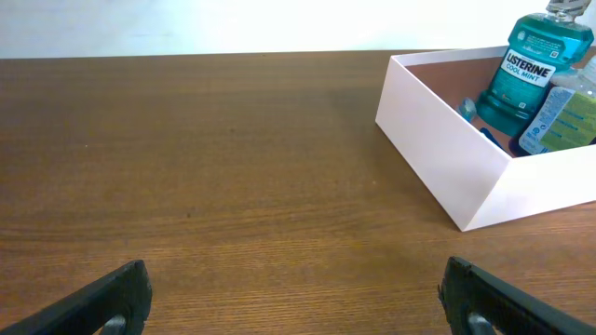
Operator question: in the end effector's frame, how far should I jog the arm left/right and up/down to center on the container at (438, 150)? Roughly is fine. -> You'd move 0.14 meters right and 0.04 meters down.
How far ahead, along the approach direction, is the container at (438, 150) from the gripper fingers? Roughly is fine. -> 0.21 meters more.
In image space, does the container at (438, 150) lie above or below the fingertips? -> In the image, the container at (438, 150) is above the fingertips.
